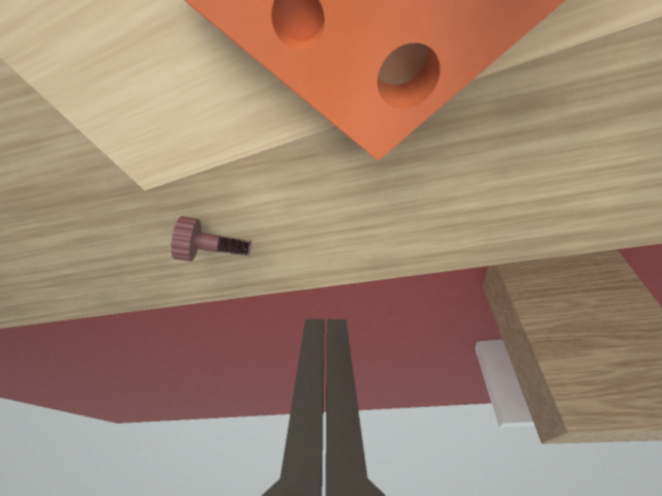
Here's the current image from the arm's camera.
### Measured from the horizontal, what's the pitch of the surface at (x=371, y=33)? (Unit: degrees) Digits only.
0

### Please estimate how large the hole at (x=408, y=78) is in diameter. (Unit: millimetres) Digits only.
19

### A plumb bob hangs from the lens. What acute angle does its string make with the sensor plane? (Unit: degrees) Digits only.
39

